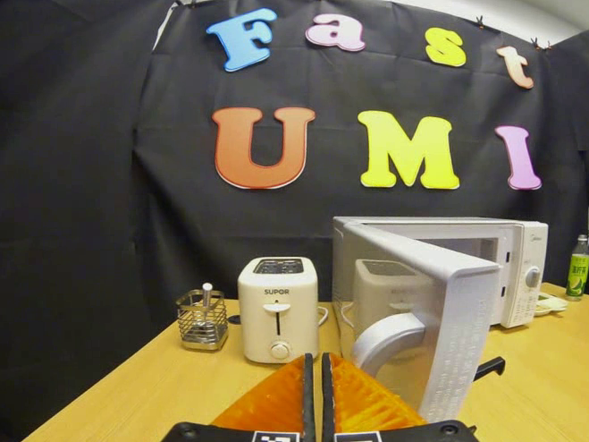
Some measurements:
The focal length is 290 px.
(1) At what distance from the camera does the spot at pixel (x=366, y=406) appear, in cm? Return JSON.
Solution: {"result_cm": 8.3}
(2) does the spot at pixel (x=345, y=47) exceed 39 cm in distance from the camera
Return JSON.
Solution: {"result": true}
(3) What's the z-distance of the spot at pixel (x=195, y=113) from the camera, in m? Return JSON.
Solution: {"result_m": 0.827}
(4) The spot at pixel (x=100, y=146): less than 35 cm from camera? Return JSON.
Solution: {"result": false}
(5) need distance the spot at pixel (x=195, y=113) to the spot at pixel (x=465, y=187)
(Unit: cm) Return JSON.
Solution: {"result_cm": 93.4}
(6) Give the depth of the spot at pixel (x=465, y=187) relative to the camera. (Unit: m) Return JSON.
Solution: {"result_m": 0.836}
